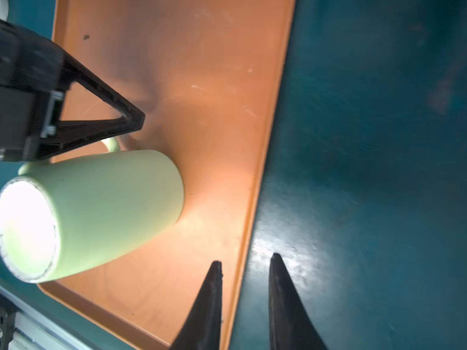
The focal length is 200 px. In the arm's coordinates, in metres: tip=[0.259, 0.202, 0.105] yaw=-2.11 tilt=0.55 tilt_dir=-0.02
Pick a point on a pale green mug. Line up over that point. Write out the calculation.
Pale green mug: at (80, 210)
Spot straight below the gripper: (265, 219)
Gap right in the image ≈ -0.098 m
Gap up in the image ≈ 0.021 m
Image right, in the arm's axes = (cos(yaw), sin(yaw)) = (cos(-2.11), sin(-2.11)) = (-0.513, -0.858)
Image up, in the arm's axes = (-sin(yaw), cos(yaw)) = (0.858, -0.513)
Move = gap right × image right + gap up × image up = -0.098 × (-0.513, -0.858) + 0.021 × (0.858, -0.513) = (0.068, 0.073) m
Target = tip + move = (0.259, 0.202) + (0.068, 0.073) = (0.327, 0.275) m
Distance to move = √(0.068² + 0.073²) = 0.100 m
Lined up before the move (within 0.02 m)? 0.100 ≥ 0.02, so no
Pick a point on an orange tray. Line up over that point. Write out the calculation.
Orange tray: at (188, 50)
Spot straight below the gripper: (265, 219)
Gap right in the image ≈ -0.074 m
Gap up in the image ≈ 0.149 m
Image right, in the arm's axes = (cos(yaw), sin(yaw)) = (cos(-2.11), sin(-2.11)) = (-0.513, -0.858)
Image up, in the arm's axes = (-sin(yaw), cos(yaw)) = (0.858, -0.513)
Move = gap right × image right + gap up × image up = -0.074 × (-0.513, -0.858) + 0.149 × (0.858, -0.513) = (0.166, -0.013) m
Target = tip + move = (0.259, 0.202) + (0.166, -0.013) = (0.425, 0.189) m
Distance to move = √(0.166² + (-0.013)²) = 0.167 m
Lined up before the move (within 0.02 m)? 0.167 ≥ 0.02, so no
